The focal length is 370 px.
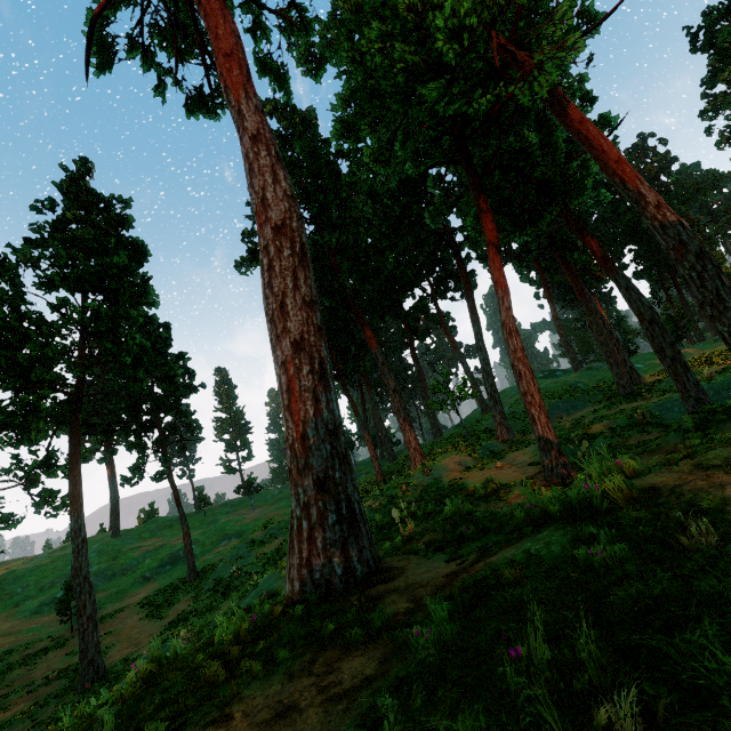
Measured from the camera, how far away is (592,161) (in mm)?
12023

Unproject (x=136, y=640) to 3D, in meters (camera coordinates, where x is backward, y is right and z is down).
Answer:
(-21.69, -13.59, 16.30)

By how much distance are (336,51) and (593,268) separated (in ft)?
173

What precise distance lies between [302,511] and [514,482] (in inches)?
341

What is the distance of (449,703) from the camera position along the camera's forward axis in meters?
2.25

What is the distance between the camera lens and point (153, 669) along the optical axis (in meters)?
5.09

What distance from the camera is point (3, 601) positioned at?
35.7 metres

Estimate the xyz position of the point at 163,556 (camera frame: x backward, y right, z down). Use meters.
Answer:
(-37.94, -20.92, 19.86)

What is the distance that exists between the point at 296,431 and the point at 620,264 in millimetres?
75440

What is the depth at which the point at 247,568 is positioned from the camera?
79.7ft

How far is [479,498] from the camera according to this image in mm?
11781

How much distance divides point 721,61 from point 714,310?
149 feet

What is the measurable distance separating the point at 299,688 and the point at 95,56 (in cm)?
2408

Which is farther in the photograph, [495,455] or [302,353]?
[495,455]

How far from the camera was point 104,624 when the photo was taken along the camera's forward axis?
26219mm

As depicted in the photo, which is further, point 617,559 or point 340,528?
point 340,528

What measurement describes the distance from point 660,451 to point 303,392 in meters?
9.81

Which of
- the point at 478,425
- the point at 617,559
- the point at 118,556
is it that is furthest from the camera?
the point at 118,556

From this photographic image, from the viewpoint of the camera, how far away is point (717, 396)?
54.0 feet

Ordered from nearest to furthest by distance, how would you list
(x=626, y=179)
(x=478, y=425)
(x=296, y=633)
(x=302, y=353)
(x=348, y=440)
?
1. (x=296, y=633)
2. (x=302, y=353)
3. (x=626, y=179)
4. (x=478, y=425)
5. (x=348, y=440)

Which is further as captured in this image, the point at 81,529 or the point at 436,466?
the point at 81,529

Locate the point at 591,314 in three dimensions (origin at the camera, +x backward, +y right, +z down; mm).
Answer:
(-28469, 17571, -3959)

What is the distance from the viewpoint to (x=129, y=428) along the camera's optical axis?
32156mm
